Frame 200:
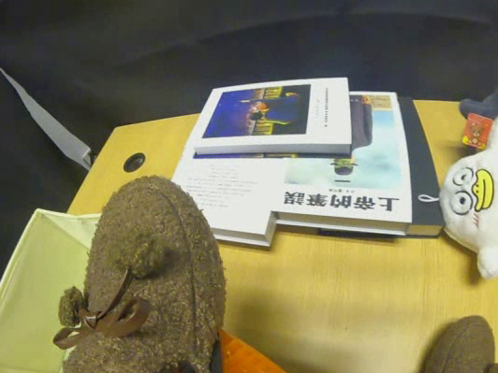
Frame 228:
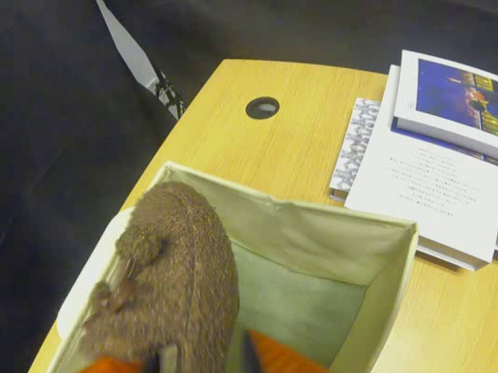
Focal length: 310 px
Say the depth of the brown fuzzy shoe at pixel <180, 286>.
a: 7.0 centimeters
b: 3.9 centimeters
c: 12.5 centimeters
c
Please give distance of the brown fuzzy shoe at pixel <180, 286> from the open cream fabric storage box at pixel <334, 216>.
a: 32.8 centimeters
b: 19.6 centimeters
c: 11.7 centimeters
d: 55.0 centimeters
c
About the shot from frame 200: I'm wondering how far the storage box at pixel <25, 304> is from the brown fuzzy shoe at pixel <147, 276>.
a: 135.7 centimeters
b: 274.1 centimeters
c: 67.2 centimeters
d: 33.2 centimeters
d
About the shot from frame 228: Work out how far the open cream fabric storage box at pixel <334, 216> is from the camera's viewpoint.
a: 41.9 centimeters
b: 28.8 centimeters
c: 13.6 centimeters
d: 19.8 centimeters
d
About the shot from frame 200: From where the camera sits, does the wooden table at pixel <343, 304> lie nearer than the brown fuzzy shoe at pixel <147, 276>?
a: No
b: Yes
a
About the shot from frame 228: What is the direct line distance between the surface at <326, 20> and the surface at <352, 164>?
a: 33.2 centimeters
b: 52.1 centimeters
a
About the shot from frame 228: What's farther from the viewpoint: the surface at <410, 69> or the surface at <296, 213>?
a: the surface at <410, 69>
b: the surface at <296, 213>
a
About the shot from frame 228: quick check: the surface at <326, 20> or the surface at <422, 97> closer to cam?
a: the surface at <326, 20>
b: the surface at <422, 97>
b
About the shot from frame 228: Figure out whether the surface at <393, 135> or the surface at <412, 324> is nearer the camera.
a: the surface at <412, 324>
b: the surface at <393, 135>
a
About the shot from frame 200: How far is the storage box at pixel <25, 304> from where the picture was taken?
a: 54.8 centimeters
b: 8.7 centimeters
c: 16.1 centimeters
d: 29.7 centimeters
d
